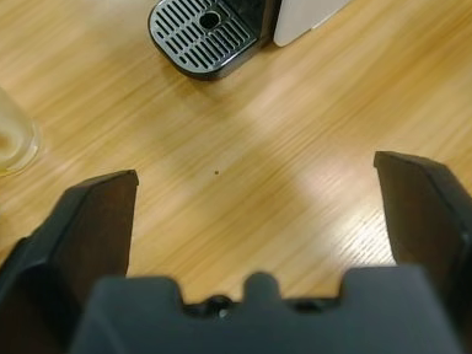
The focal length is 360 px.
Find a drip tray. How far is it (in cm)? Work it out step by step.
Pixel: (199, 33)
Endpoints: (171, 61), (226, 6)
Span in the image = √((226 - 171)² + (61 - 6)²) = 78 px
Real span ≈ 7.3 cm
Depth = focal length × real span / span in the image = 360 × 7.3 / 78 = 33.7 cm
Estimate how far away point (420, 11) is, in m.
0.384
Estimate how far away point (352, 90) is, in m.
0.359
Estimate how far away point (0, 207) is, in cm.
30.7
